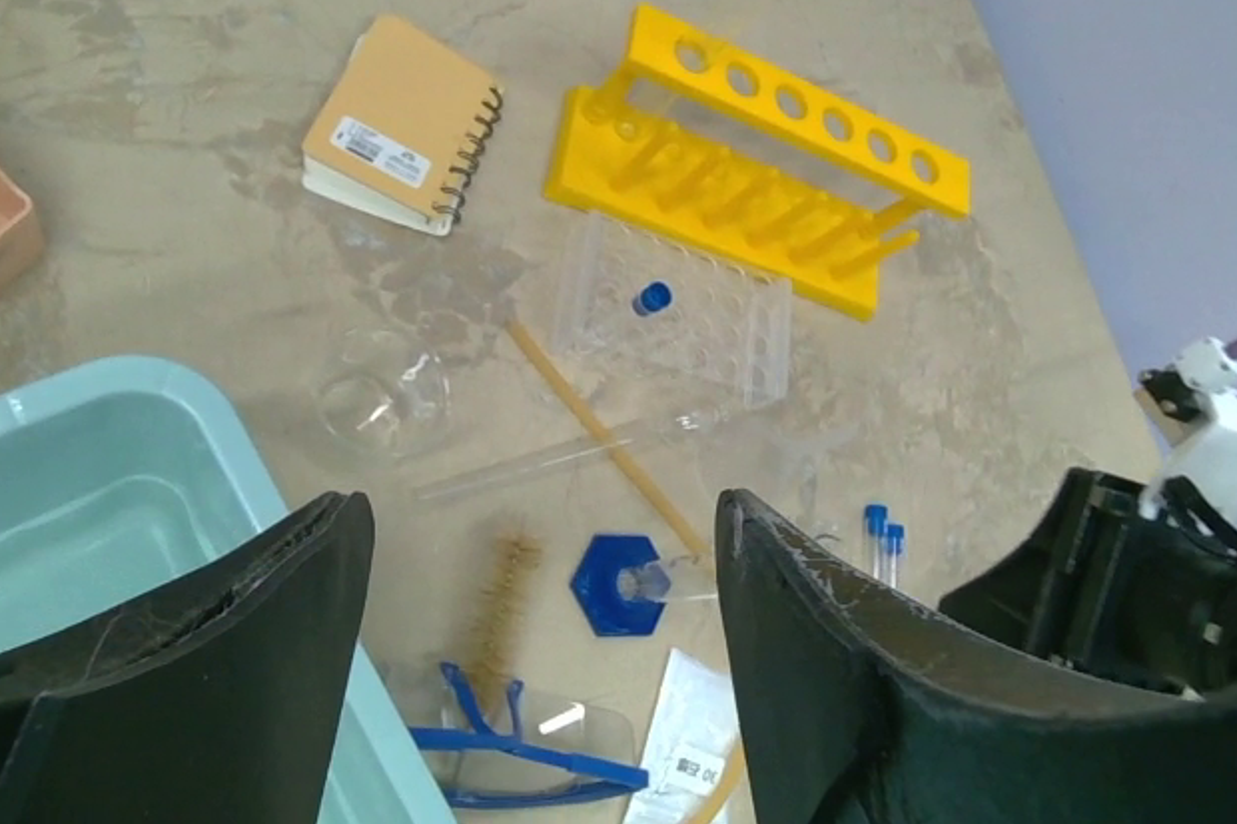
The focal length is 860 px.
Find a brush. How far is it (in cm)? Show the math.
Location: (517, 555)
Edges: (478, 702), (521, 532)
Span in pixels = √((521 - 478)² + (702 - 532)²) = 175 px
Physical span ≈ 8.3 cm
Distance = focal length · physical span / span in pixels = 860 · 8.3 / 175 = 40.8 cm
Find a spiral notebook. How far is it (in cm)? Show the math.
Location: (406, 122)
Edges: (332, 95), (481, 154)
Span in pixels = √((481 - 332)² + (154 - 95)²) = 160 px
Physical span ≈ 8.3 cm
Distance = focal length · physical span / span in pixels = 860 · 8.3 / 160 = 44.6 cm
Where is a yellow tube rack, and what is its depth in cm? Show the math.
Location: (639, 168)
Edges: (572, 88), (905, 249)
Span in pixels = √((905 - 572)² + (249 - 88)²) = 370 px
Physical span ≈ 22.0 cm
Distance = focal length · physical span / span in pixels = 860 · 22.0 / 370 = 51.1 cm
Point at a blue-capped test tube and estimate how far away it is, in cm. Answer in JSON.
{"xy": [892, 527], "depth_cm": 53.1}
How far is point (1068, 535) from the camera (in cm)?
38.9
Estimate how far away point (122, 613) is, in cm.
9.0
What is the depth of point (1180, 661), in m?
0.34
